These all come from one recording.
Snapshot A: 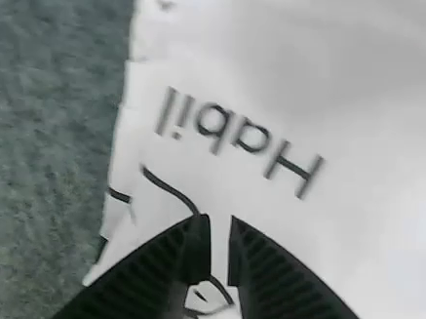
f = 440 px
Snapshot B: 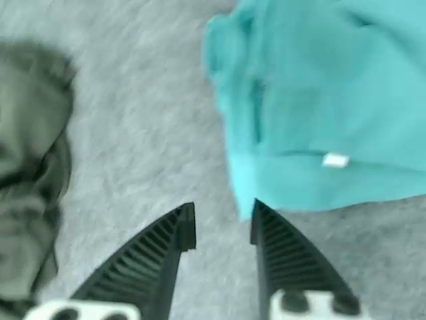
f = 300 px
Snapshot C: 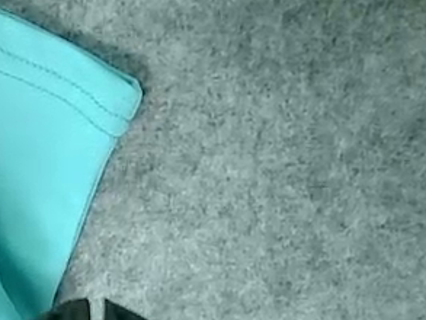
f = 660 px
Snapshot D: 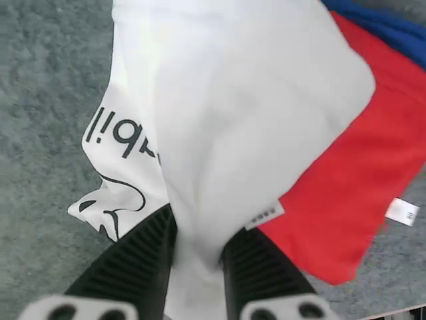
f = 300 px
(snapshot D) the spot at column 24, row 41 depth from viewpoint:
204 millimeters
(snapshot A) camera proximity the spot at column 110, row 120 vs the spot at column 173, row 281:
the spot at column 173, row 281
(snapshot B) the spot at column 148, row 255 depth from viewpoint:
98 millimeters
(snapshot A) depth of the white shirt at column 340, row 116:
190 millimeters
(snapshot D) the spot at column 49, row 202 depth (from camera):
239 millimeters
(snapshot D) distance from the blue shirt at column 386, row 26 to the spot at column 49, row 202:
284 millimeters
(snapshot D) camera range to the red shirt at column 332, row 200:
226 millimeters
